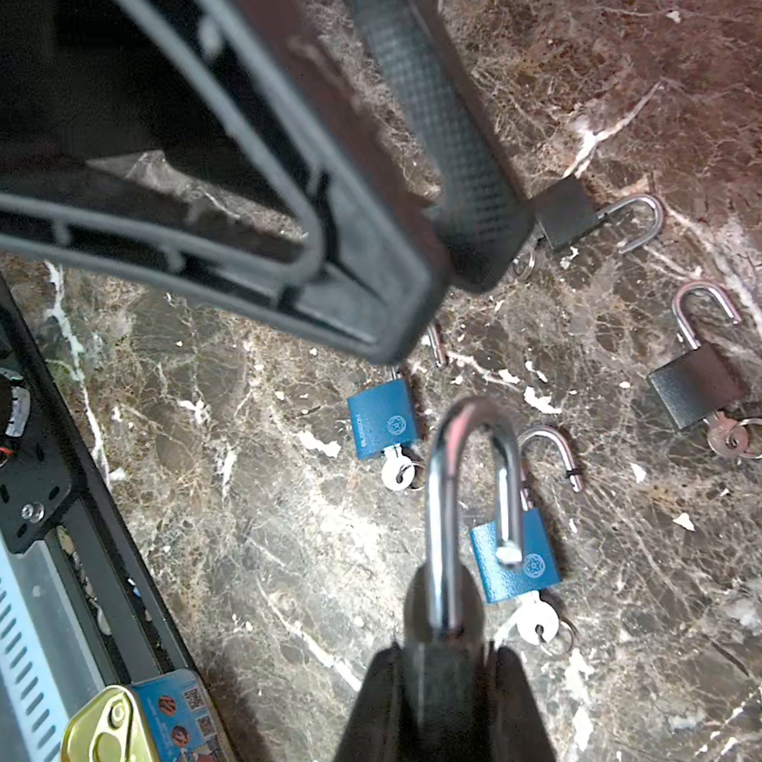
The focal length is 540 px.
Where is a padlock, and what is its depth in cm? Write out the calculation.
Position in the image: (697, 387)
Endpoints: (677, 292), (726, 457)
Size in pixels = sqrt((726 - 677)^2 + (457 - 292)^2) = 172 px
Physical size: about 7.7 cm
Distance = focal length * physical size / size in pixels = 540 * 7.7 / 172 = 24.2 cm
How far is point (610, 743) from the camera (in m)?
0.241
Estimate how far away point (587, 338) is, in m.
0.284
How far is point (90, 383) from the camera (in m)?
0.403
